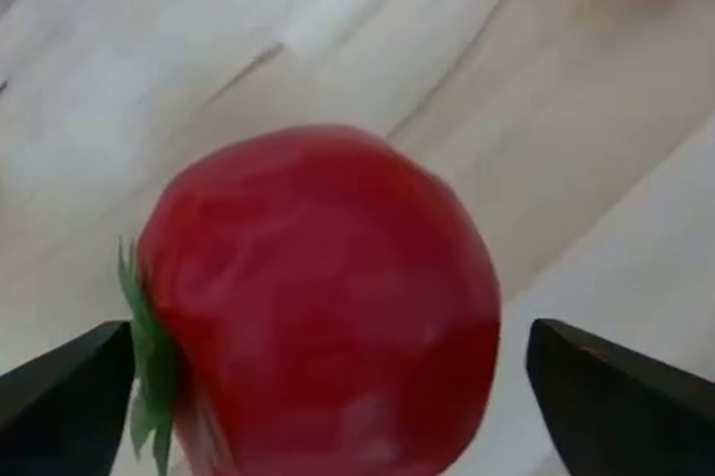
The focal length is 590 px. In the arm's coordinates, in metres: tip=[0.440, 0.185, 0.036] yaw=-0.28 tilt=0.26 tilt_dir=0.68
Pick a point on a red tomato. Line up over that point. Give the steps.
Red tomato: at (315, 324)
Where the gripper would land: (331, 351)
Offset right in the image ≈ -0.009 m
Offset up in the image ≈ 0.013 m
Image right, in the arm's axes = (cos(yaw), sin(yaw)) = (cos(-0.28), sin(-0.28)) = (0.961, -0.276)
Image up, in the arm's axes = (-sin(yaw), cos(yaw)) = (0.276, 0.961)
Move = offset right × image right + offset up × image up = -0.009 × (0.961, -0.276) + 0.013 × (0.276, 0.961) = (-0.005, 0.015) m
Goal = tip + move = (0.440, 0.185) + (-0.005, 0.015) = (0.435, 0.200) m
Distance to move = √((-0.005)² + 0.015²) = 0.016 m
Already lined up (within 0.02 m)? 0.016 < 0.02, so yes
